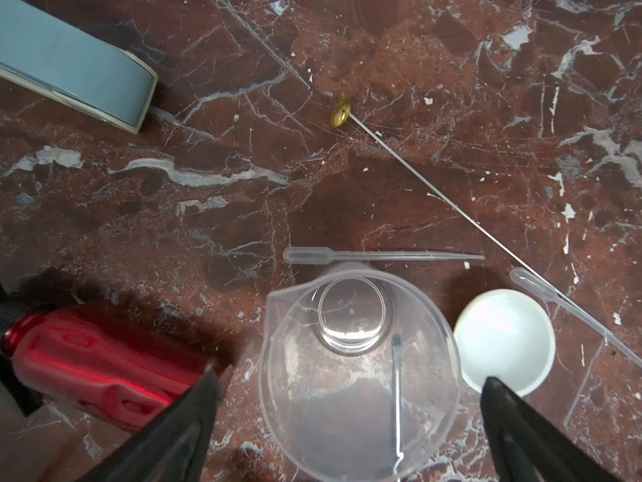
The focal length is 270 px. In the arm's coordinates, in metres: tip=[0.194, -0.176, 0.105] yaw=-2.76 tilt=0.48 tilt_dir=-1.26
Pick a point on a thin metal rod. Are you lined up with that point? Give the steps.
Thin metal rod: pixel (418, 174)
Going straight down, the gripper lands at: (340, 318)
Offset right in the image ~ 0.055 m
Offset up in the image ~ 0.094 m
Image right, in the arm's axes = (cos(yaw), sin(yaw)) = (cos(-2.76), sin(-2.76)) = (-0.928, -0.372)
Image up, in the arm's axes = (-sin(yaw), cos(yaw)) = (0.372, -0.928)
Move = offset right * image right + offset up * image up = 0.055 * (-0.928, -0.372) + 0.094 * (0.372, -0.928) = (-0.016, -0.108) m
Goal = tip + move = (0.194, -0.176) + (-0.016, -0.108) = (0.178, -0.284) m
Length of the move = sqrt((-0.016)**2 + (-0.108)**2) = 0.109 m
Lined up (within 0.02 m)? 0.109 >= 0.02, so no
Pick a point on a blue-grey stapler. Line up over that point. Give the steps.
Blue-grey stapler: pixel (47, 54)
Going straight down, the gripper lands at: (340, 318)
Offset right in the image ~ -0.156 m
Offset up in the image ~ 0.145 m
Image right, in the arm's axes = (cos(yaw), sin(yaw)) = (cos(-2.76), sin(-2.76)) = (-0.928, -0.372)
Image up, in the arm's axes = (-sin(yaw), cos(yaw)) = (0.372, -0.928)
Move = offset right * image right + offset up * image up = -0.156 * (-0.928, -0.372) + 0.145 * (0.372, -0.928) = (0.199, -0.077) m
Goal = tip + move = (0.194, -0.176) + (0.199, -0.077) = (0.393, -0.253) m
Length of the move = sqrt(0.199**2 + (-0.077)**2) = 0.213 m
Lined up before the move (within 0.02 m)? 0.213 >= 0.02, so no
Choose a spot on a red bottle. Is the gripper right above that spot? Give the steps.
Red bottle: pixel (101, 362)
Going straight down, the gripper lands at: (340, 318)
Offset right in the image ~ -0.136 m
Offset up in the image ~ -0.012 m
Image right, in the arm's axes = (cos(yaw), sin(yaw)) = (cos(-2.76), sin(-2.76)) = (-0.928, -0.372)
Image up, in the arm's axes = (-sin(yaw), cos(yaw)) = (0.372, -0.928)
Move = offset right * image right + offset up * image up = -0.136 * (-0.928, -0.372) + (-0.012) * (0.372, -0.928) = (0.122, 0.062) m
Goal = tip + move = (0.194, -0.176) + (0.122, 0.062) = (0.316, -0.114) m
Length of the move = sqrt(0.122**2 + 0.062**2) = 0.137 m
Lined up (within 0.02 m)? 0.137 >= 0.02, so no
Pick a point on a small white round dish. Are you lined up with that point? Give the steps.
Small white round dish: pixel (506, 342)
Going straight down, the gripper lands at: (340, 318)
Offset right in the image ~ 0.112 m
Offset up in the image ~ -0.014 m
Image right, in the arm's axes = (cos(yaw), sin(yaw)) = (cos(-2.76), sin(-2.76)) = (-0.928, -0.372)
Image up, in the arm's axes = (-sin(yaw), cos(yaw)) = (0.372, -0.928)
Move = offset right * image right + offset up * image up = 0.112 * (-0.928, -0.372) + (-0.014) * (0.372, -0.928) = (-0.109, -0.029) m
Goal = tip + move = (0.194, -0.176) + (-0.109, -0.029) = (0.085, -0.205) m
Length of the move = sqrt((-0.109)**2 + (-0.029)**2) = 0.113 m
Lined up (within 0.02 m)? 0.113 >= 0.02, so no
